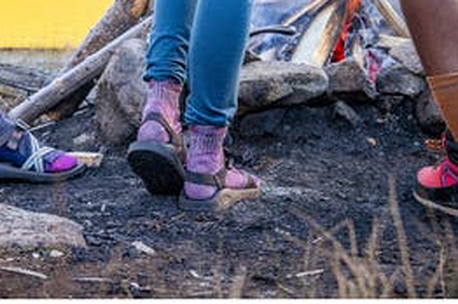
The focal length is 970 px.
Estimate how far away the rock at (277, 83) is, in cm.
228.5
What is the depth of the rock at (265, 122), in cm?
228.1
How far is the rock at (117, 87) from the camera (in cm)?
237.3
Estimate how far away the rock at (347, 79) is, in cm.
233.4
